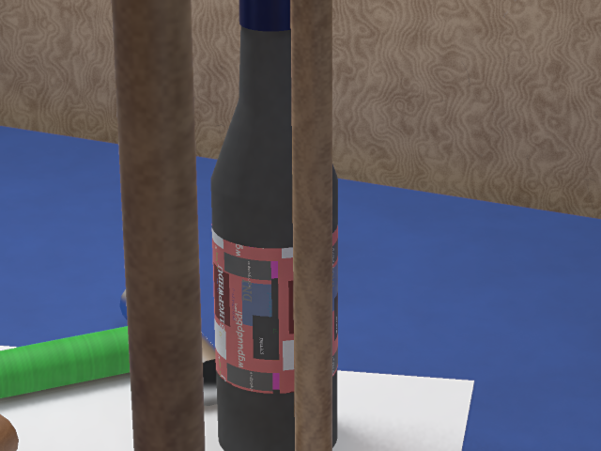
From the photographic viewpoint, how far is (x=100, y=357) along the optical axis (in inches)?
36.16

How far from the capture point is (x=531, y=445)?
2.840 ft

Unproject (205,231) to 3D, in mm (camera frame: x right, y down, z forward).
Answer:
(-62, 4, 1126)

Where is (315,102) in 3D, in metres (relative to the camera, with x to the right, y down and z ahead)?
(0.006, -0.051, 0.726)

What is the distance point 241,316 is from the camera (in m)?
0.821

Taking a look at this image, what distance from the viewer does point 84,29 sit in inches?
50.97

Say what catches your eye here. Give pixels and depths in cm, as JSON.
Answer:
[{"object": "bottle", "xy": [260, 245], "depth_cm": 80.3}]

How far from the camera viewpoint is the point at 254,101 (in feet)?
2.604

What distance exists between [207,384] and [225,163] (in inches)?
5.74

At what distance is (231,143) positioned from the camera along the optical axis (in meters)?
0.804

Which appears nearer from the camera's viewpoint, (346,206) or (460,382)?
(460,382)

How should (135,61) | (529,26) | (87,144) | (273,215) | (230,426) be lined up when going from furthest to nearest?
(87,144) → (529,26) → (230,426) → (273,215) → (135,61)

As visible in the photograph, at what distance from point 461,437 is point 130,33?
0.532 m

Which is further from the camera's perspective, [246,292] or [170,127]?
[246,292]

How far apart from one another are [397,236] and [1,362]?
0.312 metres

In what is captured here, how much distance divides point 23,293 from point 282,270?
280mm

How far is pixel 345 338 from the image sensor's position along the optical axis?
979 mm

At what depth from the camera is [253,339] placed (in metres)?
0.823
